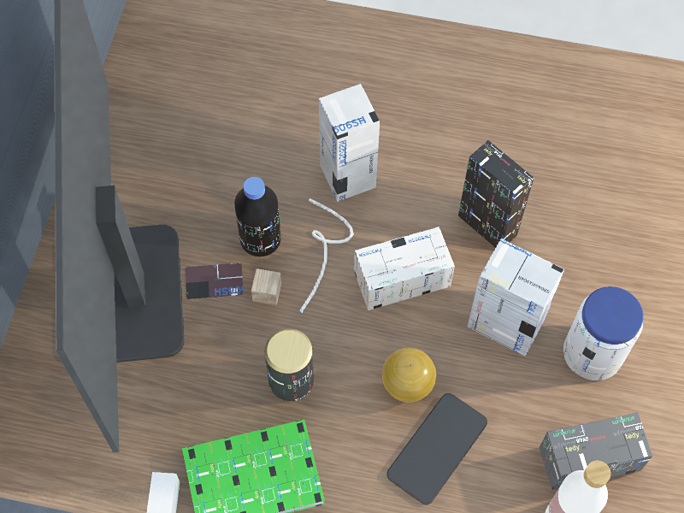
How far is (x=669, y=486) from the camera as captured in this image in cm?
169.1

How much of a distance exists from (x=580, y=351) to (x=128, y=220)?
2.360 ft

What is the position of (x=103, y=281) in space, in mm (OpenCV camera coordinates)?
(-314, 33, 1575)

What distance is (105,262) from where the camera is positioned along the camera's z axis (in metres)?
1.615

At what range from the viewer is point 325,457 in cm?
170.8

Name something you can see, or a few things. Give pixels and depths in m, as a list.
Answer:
- jar [603,333]: 1.633 m
- book [255,472]: 1.677 m

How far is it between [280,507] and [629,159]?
791 mm

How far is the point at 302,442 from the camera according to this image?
169.7 centimetres

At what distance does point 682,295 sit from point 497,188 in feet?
1.144

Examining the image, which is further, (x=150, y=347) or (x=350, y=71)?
(x=350, y=71)

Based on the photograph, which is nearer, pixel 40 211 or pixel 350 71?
pixel 40 211

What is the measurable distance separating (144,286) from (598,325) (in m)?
0.671

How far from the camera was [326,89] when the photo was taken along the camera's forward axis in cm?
198.6

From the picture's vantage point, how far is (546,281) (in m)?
1.634

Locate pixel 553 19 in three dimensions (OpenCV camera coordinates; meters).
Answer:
(0.558, -0.626, 3.168)

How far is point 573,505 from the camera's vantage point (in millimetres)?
1529

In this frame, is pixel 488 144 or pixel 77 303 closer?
pixel 77 303

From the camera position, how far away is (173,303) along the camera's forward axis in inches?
70.94
